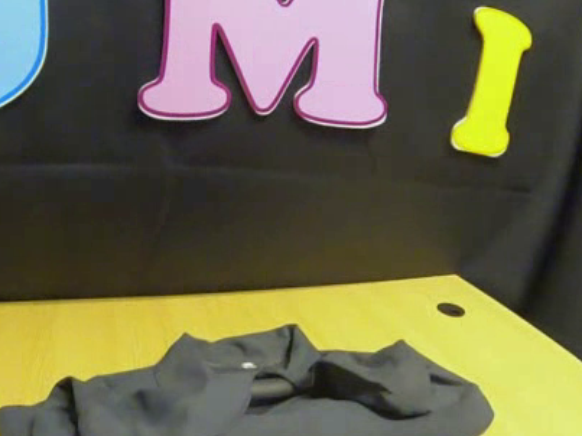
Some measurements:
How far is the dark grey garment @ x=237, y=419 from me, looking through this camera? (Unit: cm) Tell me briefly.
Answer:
In camera coordinates, the dark grey garment @ x=237, y=419 has a depth of 37.7 centimeters.
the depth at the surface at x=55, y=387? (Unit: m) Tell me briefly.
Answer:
The range from the camera to the surface at x=55, y=387 is 0.402 meters.
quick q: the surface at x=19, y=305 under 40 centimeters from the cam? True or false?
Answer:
false
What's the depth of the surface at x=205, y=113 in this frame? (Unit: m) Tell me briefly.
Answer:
From where the picture was taken, the surface at x=205, y=113 is about 0.566 meters away.
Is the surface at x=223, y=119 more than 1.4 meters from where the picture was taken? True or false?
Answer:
false
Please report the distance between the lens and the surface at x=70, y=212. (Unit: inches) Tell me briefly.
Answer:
The surface at x=70, y=212 has a depth from the camera of 22.0 inches.
